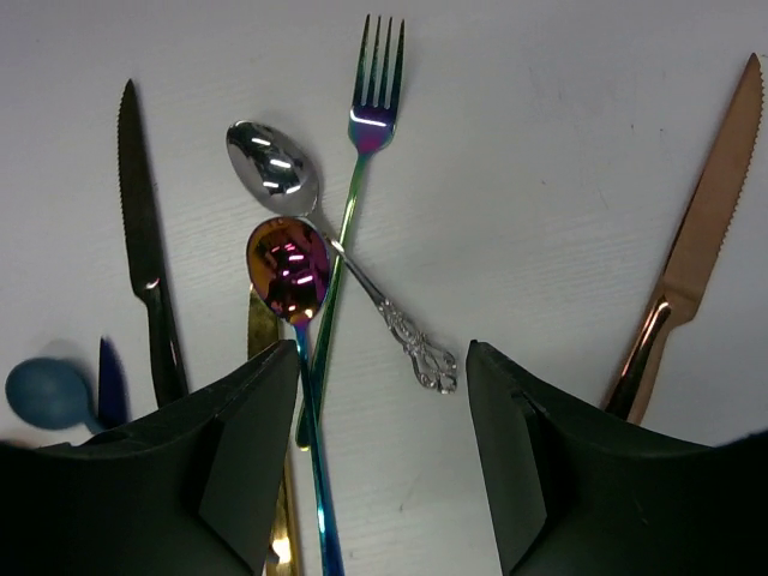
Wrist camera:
[request] teleop check: sideways distance from claw to the black knife @ (137, 191), in mm?
[reply] About 130mm left, I think.
[request] My fingers vs the gold knife @ (678, 293): how far apart, left to right, in mm?
[reply] Best guess: 131mm right.
[request] Looking at the image, how far left or right of the fingertips is the blue utensil @ (46, 390), in mm?
[reply] 177mm left, approximately.
[request] Going 30mm along the direction the fingers point: short of the gold knife @ (678, 293) still?
[reply] yes
[request] Depth reading at the black knife @ (137, 191), in mm?
[reply] About 251mm.
[request] How much farther forward along the gripper's axis is the blue utensil @ (46, 390) than the fingertips, in mm?
[reply] 37mm.
